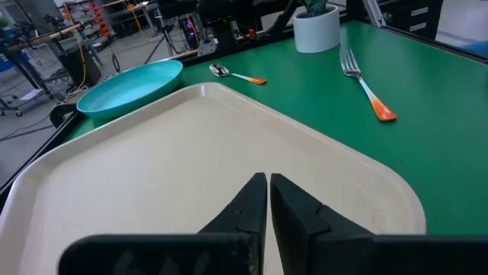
depth at the beige tray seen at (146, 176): 11.2 inches.
the fork forward offset from the fingertips along the gripper's pointing direction: 7.0 inches.
the beige tray offset from gripper (L/R): 4.9 inches left.
the fork left-right offset from the jaws: 5.9 inches right.
